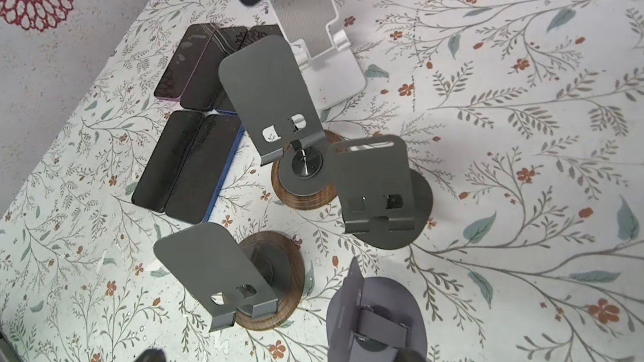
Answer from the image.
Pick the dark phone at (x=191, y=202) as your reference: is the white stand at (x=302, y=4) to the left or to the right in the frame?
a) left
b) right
b) right
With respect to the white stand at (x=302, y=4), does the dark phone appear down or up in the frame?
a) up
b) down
b) down
